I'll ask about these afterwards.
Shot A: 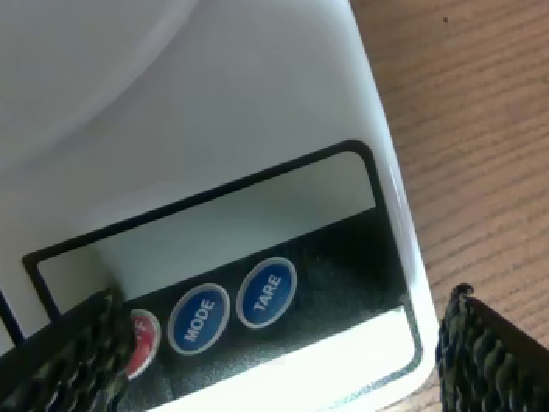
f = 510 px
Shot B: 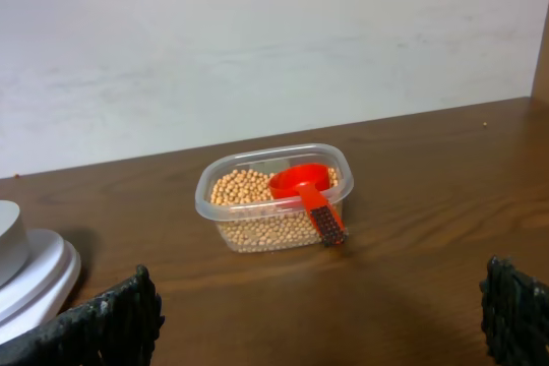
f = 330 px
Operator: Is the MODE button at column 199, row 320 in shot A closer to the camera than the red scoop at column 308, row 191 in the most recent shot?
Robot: yes
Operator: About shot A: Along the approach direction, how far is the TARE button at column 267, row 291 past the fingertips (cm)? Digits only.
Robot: 0.7
